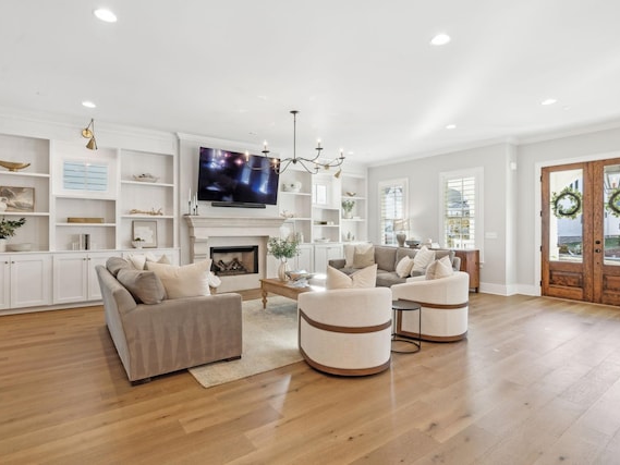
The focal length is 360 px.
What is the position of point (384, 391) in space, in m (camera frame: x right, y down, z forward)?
(0.55, 1.18, 2.70)

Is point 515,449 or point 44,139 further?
point 44,139

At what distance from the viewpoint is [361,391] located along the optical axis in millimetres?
2700

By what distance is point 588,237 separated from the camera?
18.8 feet

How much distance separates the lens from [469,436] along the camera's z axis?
2130 millimetres

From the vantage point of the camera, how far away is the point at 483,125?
5.64 metres

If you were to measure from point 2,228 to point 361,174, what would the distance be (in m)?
6.91

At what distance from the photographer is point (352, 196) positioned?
29.0ft

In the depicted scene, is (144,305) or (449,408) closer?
(449,408)

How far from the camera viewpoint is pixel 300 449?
2.00 metres

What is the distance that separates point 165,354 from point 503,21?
146 inches

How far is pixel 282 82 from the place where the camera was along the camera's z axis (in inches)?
155

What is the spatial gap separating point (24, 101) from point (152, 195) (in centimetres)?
213

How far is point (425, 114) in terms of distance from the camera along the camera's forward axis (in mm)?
5100

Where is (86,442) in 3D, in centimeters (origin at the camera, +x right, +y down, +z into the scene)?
(-127, 119, 207)

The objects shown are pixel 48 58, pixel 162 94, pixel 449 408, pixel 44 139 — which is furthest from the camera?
pixel 44 139

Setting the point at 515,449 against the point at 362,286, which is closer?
the point at 515,449

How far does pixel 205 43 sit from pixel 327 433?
3.14 m

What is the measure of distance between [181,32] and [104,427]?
9.57 ft

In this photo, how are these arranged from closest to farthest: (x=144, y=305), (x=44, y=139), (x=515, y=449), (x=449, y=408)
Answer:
1. (x=515, y=449)
2. (x=449, y=408)
3. (x=144, y=305)
4. (x=44, y=139)

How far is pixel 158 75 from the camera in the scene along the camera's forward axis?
12.5ft

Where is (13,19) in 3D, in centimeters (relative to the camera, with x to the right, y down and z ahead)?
(-227, -164, 279)

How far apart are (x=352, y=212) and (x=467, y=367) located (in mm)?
5977
